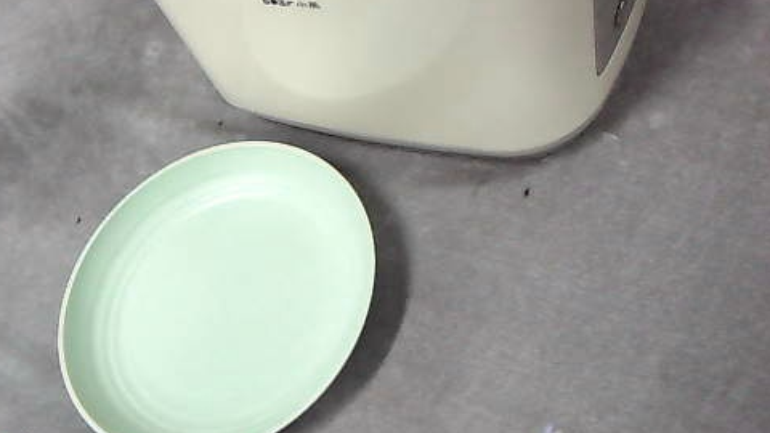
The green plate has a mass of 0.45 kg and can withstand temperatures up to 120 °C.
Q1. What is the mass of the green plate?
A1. 0.45 kg

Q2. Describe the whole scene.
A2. A pale green plate with a raised rim rests on a mottled grey surface. Above it, partly cut off by the top edge, is a cream-coloured appliance-like object with rounded corners and some small dark lettering. A few tiny dark specks are scattered on the surface.

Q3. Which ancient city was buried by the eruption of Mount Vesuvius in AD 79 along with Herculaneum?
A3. Pompeii was buried by that eruption.

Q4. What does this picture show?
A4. It shows a light green dish and part of a cream-coloured object with a glossy panel on its side, both on a grey surface.

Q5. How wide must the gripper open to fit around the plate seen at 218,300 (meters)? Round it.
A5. 0.20 m

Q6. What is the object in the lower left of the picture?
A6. It is a pale green round plate.

